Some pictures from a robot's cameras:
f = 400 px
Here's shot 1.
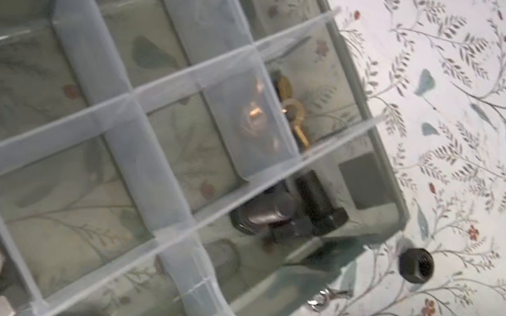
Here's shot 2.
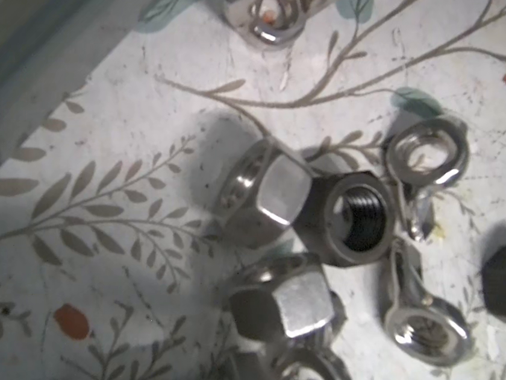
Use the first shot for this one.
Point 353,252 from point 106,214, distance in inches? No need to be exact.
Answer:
About 6 inches.
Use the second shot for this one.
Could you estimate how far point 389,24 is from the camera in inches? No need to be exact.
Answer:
5 inches from the camera.
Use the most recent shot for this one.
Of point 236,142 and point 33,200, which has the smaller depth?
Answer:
Point 33,200 sits closer.
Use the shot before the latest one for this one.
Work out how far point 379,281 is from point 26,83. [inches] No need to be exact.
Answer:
Around 11 inches.
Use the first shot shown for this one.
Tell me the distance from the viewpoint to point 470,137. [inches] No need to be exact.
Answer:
Looks like 17 inches.
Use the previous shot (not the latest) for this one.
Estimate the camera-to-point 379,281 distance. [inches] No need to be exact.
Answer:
It's 13 inches away.
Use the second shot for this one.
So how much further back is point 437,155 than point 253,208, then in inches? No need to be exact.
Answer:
Point 437,155 is farther by 2 inches.
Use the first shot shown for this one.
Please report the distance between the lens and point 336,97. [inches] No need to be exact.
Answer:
Its depth is about 11 inches.
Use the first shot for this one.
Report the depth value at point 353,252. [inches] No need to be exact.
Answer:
10 inches, roughly.
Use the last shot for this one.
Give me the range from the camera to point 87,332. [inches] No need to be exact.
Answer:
Close to 4 inches.
